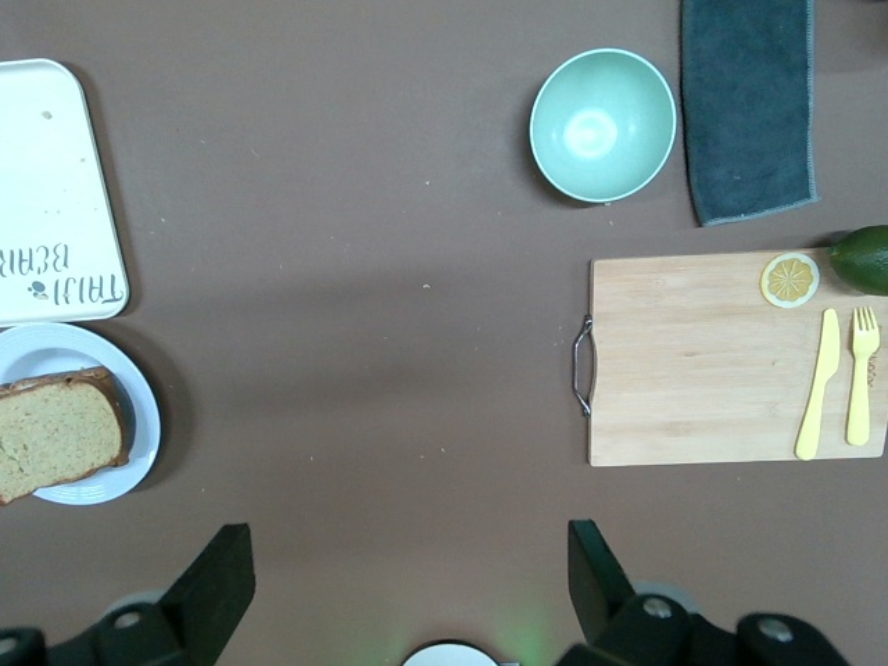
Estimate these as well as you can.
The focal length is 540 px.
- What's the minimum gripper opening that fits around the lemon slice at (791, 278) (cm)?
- 6.0 cm, roughly.
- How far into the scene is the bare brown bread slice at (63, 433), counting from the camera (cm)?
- Around 56.7 cm.
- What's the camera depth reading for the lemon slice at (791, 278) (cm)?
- Looks like 55.6 cm.
